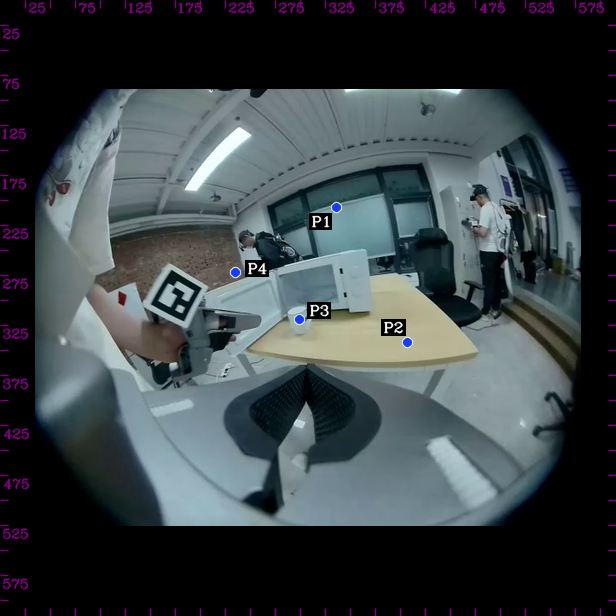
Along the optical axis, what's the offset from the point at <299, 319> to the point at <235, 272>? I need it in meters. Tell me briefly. Depth difference is 2.65 metres.
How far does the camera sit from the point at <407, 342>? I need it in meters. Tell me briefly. Approximately 0.30 metres.
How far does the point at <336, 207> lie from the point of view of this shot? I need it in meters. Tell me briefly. It's 2.20 metres away.
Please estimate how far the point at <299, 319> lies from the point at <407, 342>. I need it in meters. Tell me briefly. That's roughly 0.35 metres.
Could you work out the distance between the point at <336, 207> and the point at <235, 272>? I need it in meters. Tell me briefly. 2.90 metres
